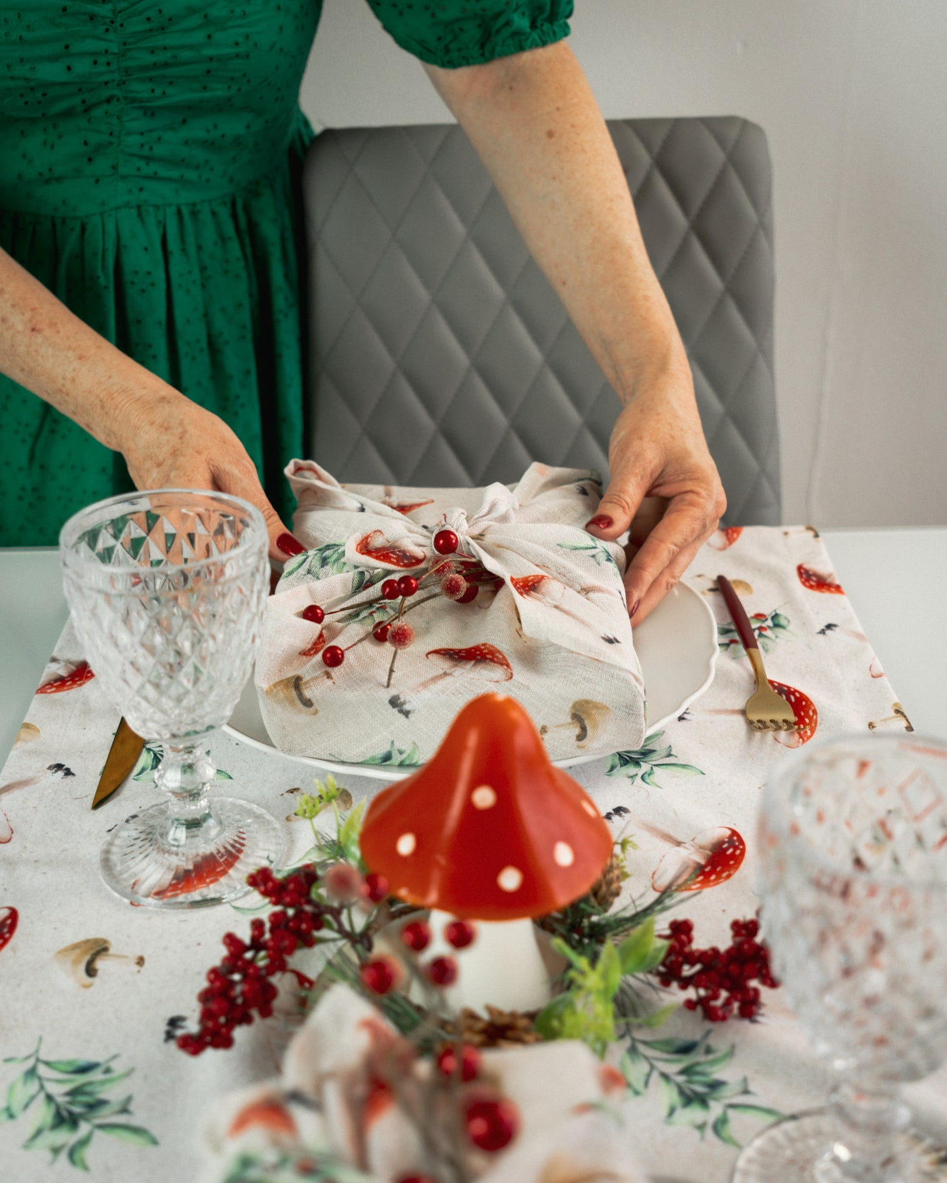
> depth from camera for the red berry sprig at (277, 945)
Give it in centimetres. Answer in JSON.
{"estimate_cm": 60.7}
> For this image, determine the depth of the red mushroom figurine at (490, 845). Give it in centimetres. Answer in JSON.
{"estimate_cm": 56.9}
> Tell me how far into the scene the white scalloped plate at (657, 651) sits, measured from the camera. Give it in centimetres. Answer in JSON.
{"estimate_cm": 83.0}
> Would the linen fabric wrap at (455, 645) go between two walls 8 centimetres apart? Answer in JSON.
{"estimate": false}
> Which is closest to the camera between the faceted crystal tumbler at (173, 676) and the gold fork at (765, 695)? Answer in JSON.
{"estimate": "faceted crystal tumbler"}
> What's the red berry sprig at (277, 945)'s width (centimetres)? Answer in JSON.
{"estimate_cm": 4.4}
